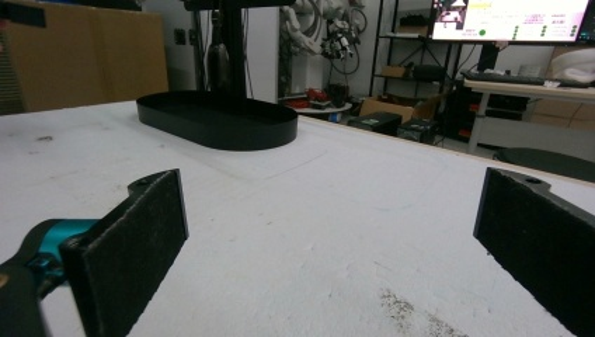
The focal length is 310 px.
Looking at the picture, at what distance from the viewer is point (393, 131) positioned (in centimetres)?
189.3

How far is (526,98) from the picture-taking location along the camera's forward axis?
210.2cm

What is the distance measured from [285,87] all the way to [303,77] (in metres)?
0.221

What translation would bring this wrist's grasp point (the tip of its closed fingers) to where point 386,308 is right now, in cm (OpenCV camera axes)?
(3.9, 6.9, 5.2)

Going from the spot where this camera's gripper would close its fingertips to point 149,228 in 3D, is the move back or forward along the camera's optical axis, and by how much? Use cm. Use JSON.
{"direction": "back", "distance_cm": 4.2}

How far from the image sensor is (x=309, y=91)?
3356mm

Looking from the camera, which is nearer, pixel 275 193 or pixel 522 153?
pixel 275 193

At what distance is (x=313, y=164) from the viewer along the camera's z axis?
13.66 inches

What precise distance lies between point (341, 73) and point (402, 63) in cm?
69.4

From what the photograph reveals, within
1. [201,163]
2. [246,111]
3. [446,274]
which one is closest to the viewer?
[446,274]

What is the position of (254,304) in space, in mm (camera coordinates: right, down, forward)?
(-23, 73, 163)

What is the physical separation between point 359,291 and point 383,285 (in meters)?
0.016

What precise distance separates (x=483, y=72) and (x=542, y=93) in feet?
1.336

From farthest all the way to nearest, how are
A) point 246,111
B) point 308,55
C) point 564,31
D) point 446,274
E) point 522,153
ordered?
1. point 308,55
2. point 564,31
3. point 522,153
4. point 246,111
5. point 446,274

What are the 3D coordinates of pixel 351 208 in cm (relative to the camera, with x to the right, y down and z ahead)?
(4.6, 3.5, 26.1)

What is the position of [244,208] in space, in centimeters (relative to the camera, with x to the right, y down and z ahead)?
(-4.4, 3.4, 25.5)

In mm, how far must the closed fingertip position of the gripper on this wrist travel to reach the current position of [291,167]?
227

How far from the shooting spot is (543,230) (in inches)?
2.86

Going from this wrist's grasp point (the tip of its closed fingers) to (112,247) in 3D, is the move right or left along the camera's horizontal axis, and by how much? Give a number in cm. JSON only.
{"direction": "left", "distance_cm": 4.4}

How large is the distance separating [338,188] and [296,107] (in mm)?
3097

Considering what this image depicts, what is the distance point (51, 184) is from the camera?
0.920 ft

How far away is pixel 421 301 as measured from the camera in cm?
16.9

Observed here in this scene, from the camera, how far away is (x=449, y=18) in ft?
4.938

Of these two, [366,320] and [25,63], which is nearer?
[366,320]

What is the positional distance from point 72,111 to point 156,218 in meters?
0.602

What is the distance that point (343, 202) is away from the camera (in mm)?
269
